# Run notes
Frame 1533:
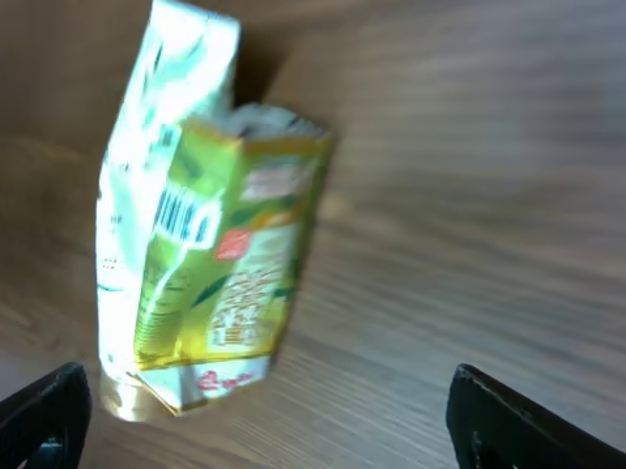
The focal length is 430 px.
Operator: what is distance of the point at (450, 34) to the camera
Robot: The depth is 0.163 meters.
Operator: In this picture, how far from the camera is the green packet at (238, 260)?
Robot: I'd say 0.181 meters.
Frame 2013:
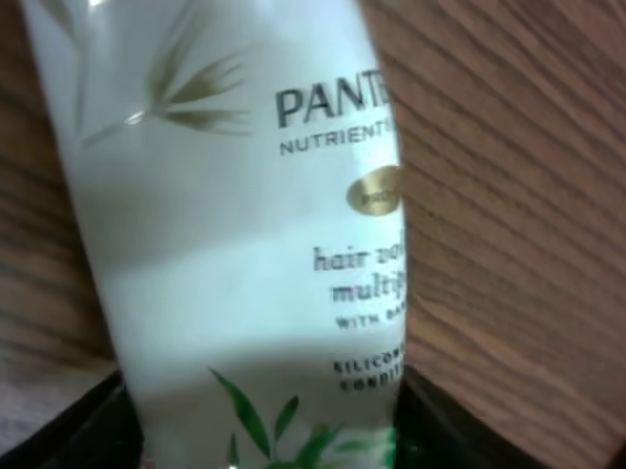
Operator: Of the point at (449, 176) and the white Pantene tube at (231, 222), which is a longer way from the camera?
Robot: My answer is the point at (449, 176).
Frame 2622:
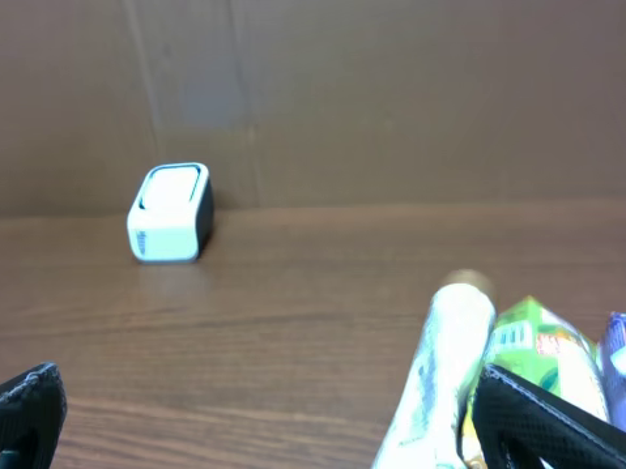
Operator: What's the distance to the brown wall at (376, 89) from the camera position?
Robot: Depth: 0.562 meters.
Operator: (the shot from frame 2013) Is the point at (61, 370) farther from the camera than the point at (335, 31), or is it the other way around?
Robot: That's the point at (61, 370).
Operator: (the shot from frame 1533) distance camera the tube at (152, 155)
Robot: Depth: 0.170 meters.
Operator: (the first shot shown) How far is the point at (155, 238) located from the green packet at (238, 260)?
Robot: I get 0.036 meters.
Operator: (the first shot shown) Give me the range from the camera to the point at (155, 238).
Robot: Somewhere near 0.169 meters.
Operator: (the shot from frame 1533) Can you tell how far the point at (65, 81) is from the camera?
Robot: That's 0.267 meters.
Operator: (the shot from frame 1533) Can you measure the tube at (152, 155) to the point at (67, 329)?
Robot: Just about 0.237 meters.
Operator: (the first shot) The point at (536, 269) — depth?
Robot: Estimated at 0.168 meters.
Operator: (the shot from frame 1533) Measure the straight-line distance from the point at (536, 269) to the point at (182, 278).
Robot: Straight line: 0.138 meters.
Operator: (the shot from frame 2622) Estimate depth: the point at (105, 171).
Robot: The depth is 0.658 meters.
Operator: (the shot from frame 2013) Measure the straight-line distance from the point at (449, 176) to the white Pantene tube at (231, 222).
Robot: Straight line: 0.095 meters.
